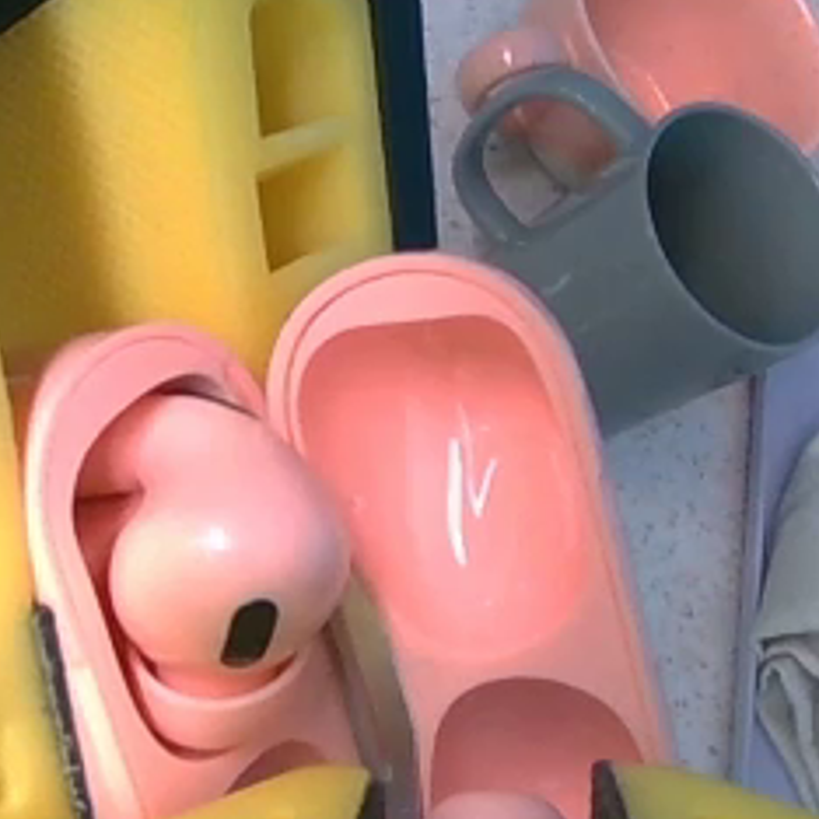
Wedging a spacer between the pink earbud at (225,575) and the grey mug, should it be placed just right or left of the pink earbud at (225,575) in the image? -> right
A horizontal scan of the image sees the grey mug before the pink earbud at (225,575). At which edge, right or left, does the scan finish? -> left
A list sorted from nearest to farthest from the camera puts the grey mug before the pink earbud at (225,575). Is that order wrong or correct? -> wrong
